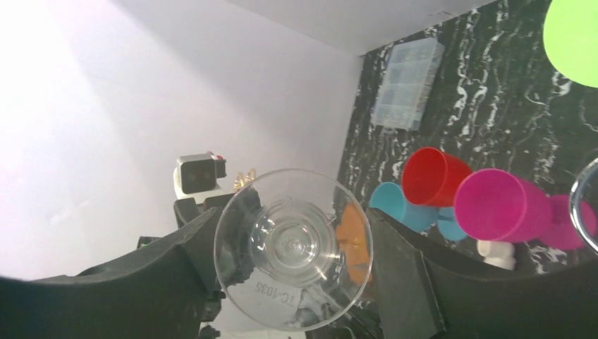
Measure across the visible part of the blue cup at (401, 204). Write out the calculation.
True span ≈ 10.7 cm
Edge pixels: (374, 190), (433, 222)
Apparent span = √((433 - 374)² + (222 - 190)²) = 67 px
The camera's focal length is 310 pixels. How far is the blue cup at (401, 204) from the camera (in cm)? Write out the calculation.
Depth = focal length · true span / apparent span = 310 · 10.7 / 67 = 49.5 cm
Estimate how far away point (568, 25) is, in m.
0.149
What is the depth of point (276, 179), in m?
0.136
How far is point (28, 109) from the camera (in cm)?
70.2
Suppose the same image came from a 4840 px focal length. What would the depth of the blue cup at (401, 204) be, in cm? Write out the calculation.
Depth = focal length · true span / apparent span = 4840 · 10.7 / 67 = 773.0 cm
